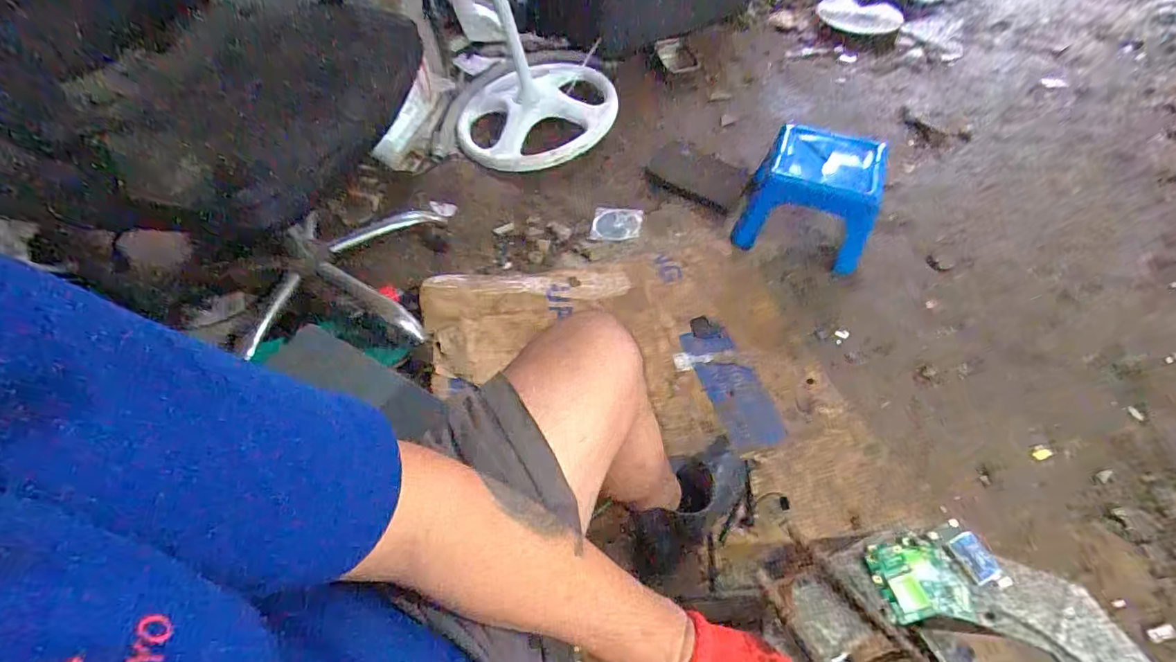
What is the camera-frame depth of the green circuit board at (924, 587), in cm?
48.9
